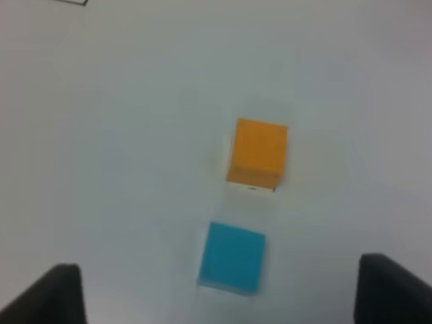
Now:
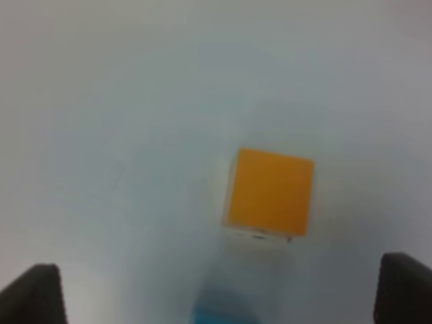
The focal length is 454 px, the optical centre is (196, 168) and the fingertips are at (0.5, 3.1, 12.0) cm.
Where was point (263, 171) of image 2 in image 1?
[253, 132]
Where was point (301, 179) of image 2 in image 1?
[280, 137]
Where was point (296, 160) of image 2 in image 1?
[276, 125]
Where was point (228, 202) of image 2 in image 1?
[230, 156]
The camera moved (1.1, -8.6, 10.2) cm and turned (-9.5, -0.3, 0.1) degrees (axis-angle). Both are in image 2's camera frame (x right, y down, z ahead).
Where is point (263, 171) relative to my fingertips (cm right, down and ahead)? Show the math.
Same point in image 1: (253, 132)
Lens distortion: small
With the camera's turn undone = (253, 132) rotated by (9.5, 0.3, -0.1) degrees = (257, 54)
Disparity in y = 54 - 171 = -117 px
Pixels from centre = 54 - 168 = -114 px
Depth = (focal length * move down - pixels from centre * move ahead) / disparity = (454 * (-8.6) - (-114) * 10.2) / (-117) = (-3904.4 - (-1162.8)) / (-117) = -2741.6 / (-117) = 23.4 cm
Right of the camera = (x - centre x) * depth / focal length = (263 - 196) * 23.4 / 454 = 3.5 cm
Down from the camera = (y - centre y) * depth / focal length = (171 - 168) * 23.4 / 454 = 0.2 cm
From the fingertips = (right, down, depth) - fingertips = (3.5, 0.2, 23.4) - (0.5, 3.1, 12.0) = (3.0, -2.9, 11.4) cm
Would the fingertips close on that exact spot? no
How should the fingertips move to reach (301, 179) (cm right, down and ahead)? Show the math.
Same point in image 1: (280, 137)
Lens distortion: small
With the camera's turn undone = (280, 137) rotated by (9.5, 0.3, -0.1) degrees = (285, 60)
Disparity in y = 60 - 179 = -119 px
Pixels from centre = 60 - 168 = -108 px
Depth = (focal length * move down - pixels from centre * move ahead) / disparity = (454 * (-8.6) - (-108) * 10.2) / (-119) = (-3904.4 - (-1101.6)) / (-119) = -2802.8 / (-119) = 23.6 cm
Right of the camera = (x - centre x) * depth / focal length = (301 - 196) * 23.6 / 454 = 5.5 cm
Down from the camera = (y - centre y) * depth / focal length = (179 - 168) * 23.6 / 454 = 0.6 cm
From the fingertips = (right, down, depth) - fingertips = (5.5, 0.6, 23.6) - (0.5, 3.1, 12.0) = (5.0, -2.5, 11.6) cm
Would the fingertips close on that exact spot? no
